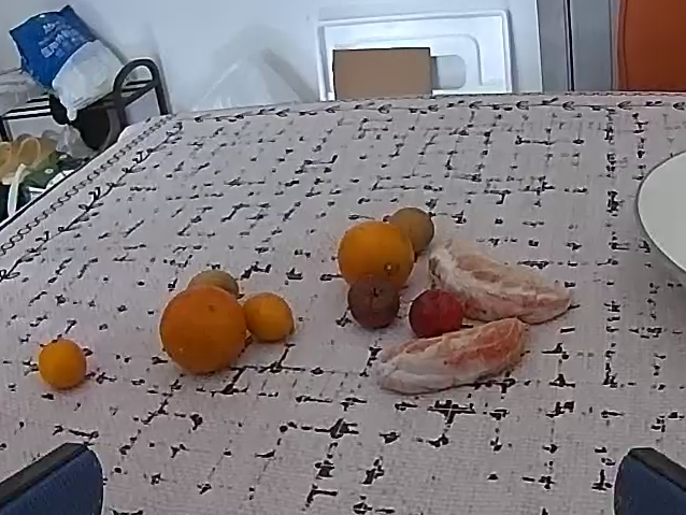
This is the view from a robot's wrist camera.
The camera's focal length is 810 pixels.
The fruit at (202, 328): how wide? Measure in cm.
Probably around 4.1 centimeters.
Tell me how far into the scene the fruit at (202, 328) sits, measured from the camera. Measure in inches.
The fruit at (202, 328) sits about 14.6 inches away.
